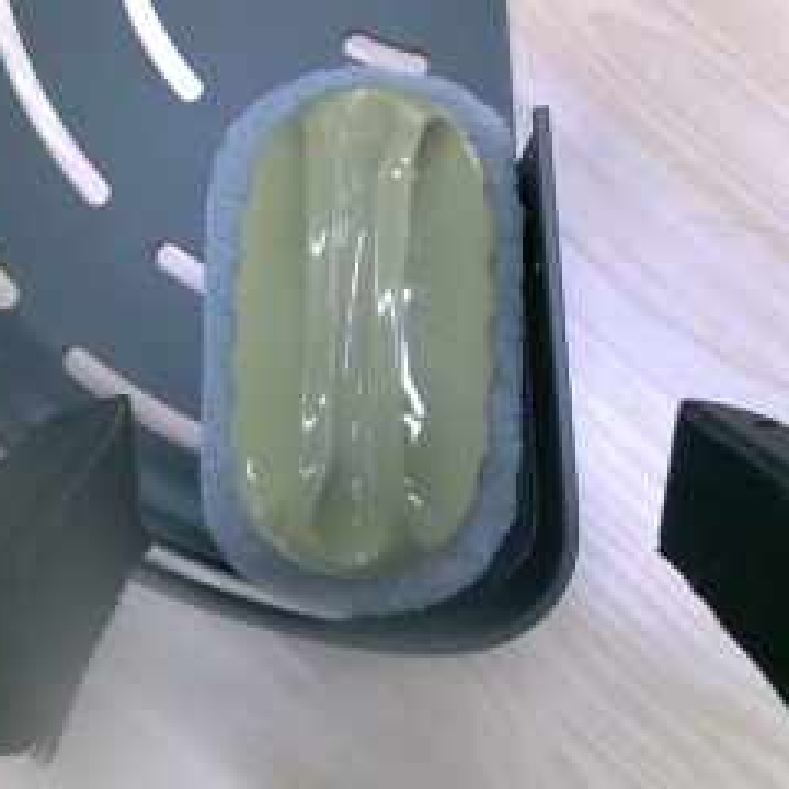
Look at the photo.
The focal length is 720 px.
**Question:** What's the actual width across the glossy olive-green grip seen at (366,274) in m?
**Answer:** about 0.059 m

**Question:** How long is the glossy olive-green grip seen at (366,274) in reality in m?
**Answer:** about 0.108 m

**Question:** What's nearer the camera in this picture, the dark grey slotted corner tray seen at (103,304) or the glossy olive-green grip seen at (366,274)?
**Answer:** the glossy olive-green grip

